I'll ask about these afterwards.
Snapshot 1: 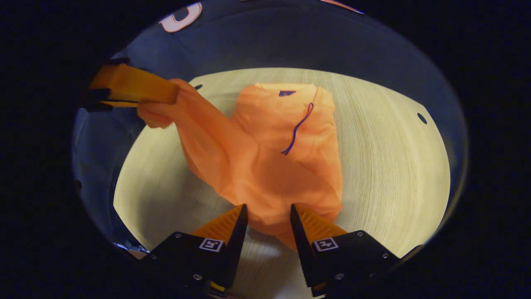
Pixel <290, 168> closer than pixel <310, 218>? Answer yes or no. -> No
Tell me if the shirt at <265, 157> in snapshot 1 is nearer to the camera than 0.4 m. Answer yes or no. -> Yes
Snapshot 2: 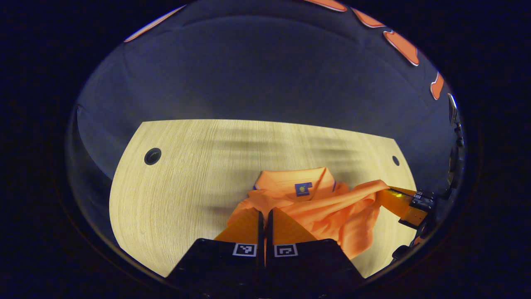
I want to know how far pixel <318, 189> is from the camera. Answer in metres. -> 0.250 m
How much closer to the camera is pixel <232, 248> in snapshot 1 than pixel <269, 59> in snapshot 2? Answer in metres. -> 0.123 m
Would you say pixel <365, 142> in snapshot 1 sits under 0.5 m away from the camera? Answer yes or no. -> Yes
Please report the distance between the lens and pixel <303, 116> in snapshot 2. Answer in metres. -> 0.327 m
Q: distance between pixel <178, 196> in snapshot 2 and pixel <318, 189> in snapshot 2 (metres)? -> 0.289 m
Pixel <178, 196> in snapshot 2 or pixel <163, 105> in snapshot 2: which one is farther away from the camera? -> Pixel <163, 105> in snapshot 2
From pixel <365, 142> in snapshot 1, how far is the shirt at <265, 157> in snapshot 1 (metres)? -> 0.197 m
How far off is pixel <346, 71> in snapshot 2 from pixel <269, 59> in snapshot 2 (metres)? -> 0.161 m
